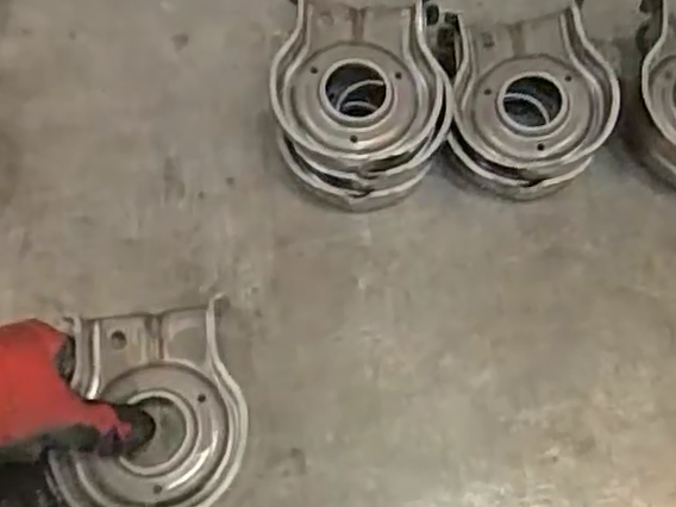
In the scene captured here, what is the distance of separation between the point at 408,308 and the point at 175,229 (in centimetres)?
15.6

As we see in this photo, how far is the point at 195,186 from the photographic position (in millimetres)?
535

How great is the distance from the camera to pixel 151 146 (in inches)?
21.68

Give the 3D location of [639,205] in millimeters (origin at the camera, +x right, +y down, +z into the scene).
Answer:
(203, -32, 542)

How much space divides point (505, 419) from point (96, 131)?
32.6cm

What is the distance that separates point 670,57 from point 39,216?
0.428 meters

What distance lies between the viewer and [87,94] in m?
0.572

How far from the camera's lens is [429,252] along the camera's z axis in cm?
51.8

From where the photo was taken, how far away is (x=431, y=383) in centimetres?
47.9

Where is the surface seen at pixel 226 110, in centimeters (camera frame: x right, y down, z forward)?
(-7.6, -9.8, 56.5)

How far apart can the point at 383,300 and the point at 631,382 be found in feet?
0.513

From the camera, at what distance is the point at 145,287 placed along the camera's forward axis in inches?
20.03

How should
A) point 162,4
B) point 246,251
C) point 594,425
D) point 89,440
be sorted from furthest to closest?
1. point 162,4
2. point 246,251
3. point 594,425
4. point 89,440

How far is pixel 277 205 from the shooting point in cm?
53.4

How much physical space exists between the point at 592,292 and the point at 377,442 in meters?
0.165

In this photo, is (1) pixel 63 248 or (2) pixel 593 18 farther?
(2) pixel 593 18

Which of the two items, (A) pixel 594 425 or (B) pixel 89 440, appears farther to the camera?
(A) pixel 594 425

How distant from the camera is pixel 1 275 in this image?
1.678 ft

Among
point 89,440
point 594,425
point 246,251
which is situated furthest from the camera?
point 246,251

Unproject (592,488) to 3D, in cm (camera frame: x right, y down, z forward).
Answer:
(14.3, 13.2, 45.6)

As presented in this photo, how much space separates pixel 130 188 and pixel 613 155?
33.0 cm

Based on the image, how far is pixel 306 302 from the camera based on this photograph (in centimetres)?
50.5
